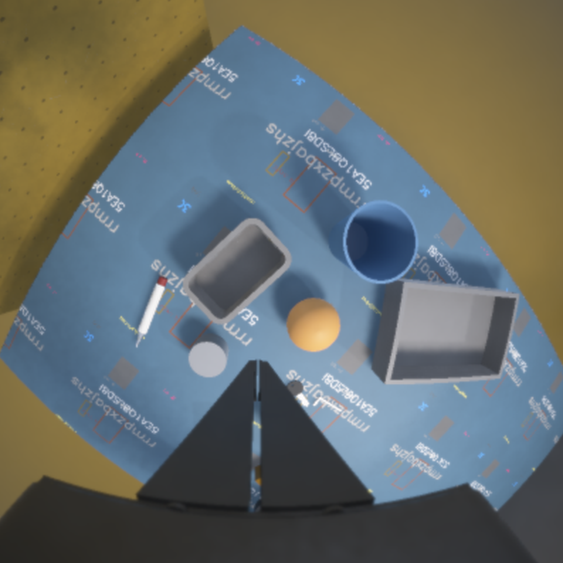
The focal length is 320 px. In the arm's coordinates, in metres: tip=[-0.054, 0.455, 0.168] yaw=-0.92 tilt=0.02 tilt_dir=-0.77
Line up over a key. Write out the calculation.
Key: at (297, 390)
Spot straight below the gripper: (255, 294)
Error right in the image ≈ 0.061 m
Error up in the image ≈ -0.139 m
Image right, in the arm's axes = (cos(yaw), sin(yaw)) = (cos(-0.92), sin(-0.92)) = (0.606, -0.796)
Image up, in the arm's axes = (-sin(yaw), cos(yaw)) = (0.796, 0.606)
Move = error right × image right + error up × image up = 0.061 × (0.606, -0.796) + (-0.139) × (0.796, 0.606) = (-0.074, -0.133) m
Target = tip + move = (-0.054, 0.455) + (-0.074, -0.133) = (-0.128, 0.322) m
Distance to move = √((-0.074)² + (-0.133)²) = 0.152 m
Lined up already (within 0.02 m)? 0.152 ≥ 0.02, so no
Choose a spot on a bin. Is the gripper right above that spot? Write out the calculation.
Bin: at (237, 271)
Spot straight below the gripper: (255, 294)
Error right in the image ≈ -0.024 m
Error up in the image ≈ 0.030 m
Image right, in the arm's axes = (cos(yaw), sin(yaw)) = (cos(-0.92), sin(-0.92)) = (0.606, -0.796)
Image up, in the arm's axes = (-sin(yaw), cos(yaw)) = (0.796, 0.606)
Move = error right × image right + error up × image up = -0.024 × (0.606, -0.796) + 0.030 × (0.796, 0.606) = (0.009, 0.037) m
Target = tip + move = (-0.054, 0.455) + (0.009, 0.037) = (-0.045, 0.492) m
Distance to move = √(0.009² + 0.037²) = 0.038 m
Lined up (within 0.02 m)? 0.038 ≥ 0.02, so no
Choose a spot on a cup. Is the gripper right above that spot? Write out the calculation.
Cup: at (376, 241)
Spot straight below the gripper: (255, 294)
Error right in the image ≈ 0.152 m
Error up in the image ≈ 0.073 m
Image right, in the arm's axes = (cos(yaw), sin(yaw)) = (cos(-0.92), sin(-0.92)) = (0.606, -0.796)
Image up, in the arm's axes = (-sin(yaw), cos(yaw)) = (0.796, 0.606)
Move = error right × image right + error up × image up = 0.152 × (0.606, -0.796) + 0.073 × (0.796, 0.606) = (0.150, -0.077) m
Target = tip + move = (-0.054, 0.455) + (0.150, -0.077) = (0.096, 0.378) m
Distance to move = √(0.150² + (-0.077)²) = 0.169 m
Lined up (within 0.02 m)? 0.169 ≥ 0.02, so no
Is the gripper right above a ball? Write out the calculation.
Ball: at (312, 325)
Spot straight below the gripper: (255, 294)
Error right in the image ≈ 0.065 m
Error up in the image ≈ -0.025 m
Image right, in the arm's axes = (cos(yaw), sin(yaw)) = (cos(-0.92), sin(-0.92)) = (0.606, -0.796)
Image up, in the arm's axes = (-sin(yaw), cos(yaw)) = (0.796, 0.606)
Move = error right × image right + error up × image up = 0.065 × (0.606, -0.796) + (-0.025) × (0.796, 0.606) = (0.019, -0.067) m
Target = tip + move = (-0.054, 0.455) + (0.019, -0.067) = (-0.035, 0.388) m
Distance to move = √(0.019² + (-0.067)²) = 0.070 m
Lined up (within 0.02 m)? 0.070 ≥ 0.02, so no
